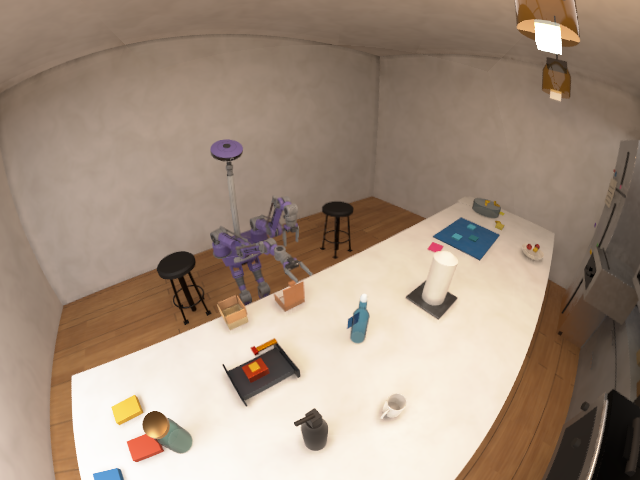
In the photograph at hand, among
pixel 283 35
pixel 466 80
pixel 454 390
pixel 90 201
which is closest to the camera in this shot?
pixel 454 390

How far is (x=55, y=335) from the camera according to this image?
1715 mm

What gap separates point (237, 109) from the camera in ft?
9.795

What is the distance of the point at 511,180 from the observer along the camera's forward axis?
2.956m

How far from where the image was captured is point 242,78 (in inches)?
110.53

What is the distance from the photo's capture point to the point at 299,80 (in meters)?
3.319

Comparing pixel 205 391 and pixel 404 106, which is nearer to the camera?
pixel 205 391

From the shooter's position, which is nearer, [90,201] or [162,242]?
[90,201]

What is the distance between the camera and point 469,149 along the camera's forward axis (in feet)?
11.068

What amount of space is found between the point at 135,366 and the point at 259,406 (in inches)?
28.61

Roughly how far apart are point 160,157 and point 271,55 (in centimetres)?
211.4

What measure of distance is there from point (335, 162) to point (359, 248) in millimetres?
1804

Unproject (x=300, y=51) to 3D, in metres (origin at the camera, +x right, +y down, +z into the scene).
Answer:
(-0.302, -2.919, 3.078)

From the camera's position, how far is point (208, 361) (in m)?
1.055

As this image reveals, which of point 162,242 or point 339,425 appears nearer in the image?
point 339,425

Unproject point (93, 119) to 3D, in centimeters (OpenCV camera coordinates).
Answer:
(-268.6, -142.9, 182.3)

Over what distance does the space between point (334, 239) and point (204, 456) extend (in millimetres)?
3066

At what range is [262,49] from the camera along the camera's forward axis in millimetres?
2745

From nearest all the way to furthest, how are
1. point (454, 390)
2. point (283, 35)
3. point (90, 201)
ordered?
point (454, 390)
point (90, 201)
point (283, 35)

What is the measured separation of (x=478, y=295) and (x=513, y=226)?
5.319ft

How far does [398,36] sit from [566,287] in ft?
14.985

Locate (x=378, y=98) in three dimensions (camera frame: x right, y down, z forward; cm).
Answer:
(119.7, -289.6, 443.3)

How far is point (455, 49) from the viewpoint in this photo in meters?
2.585
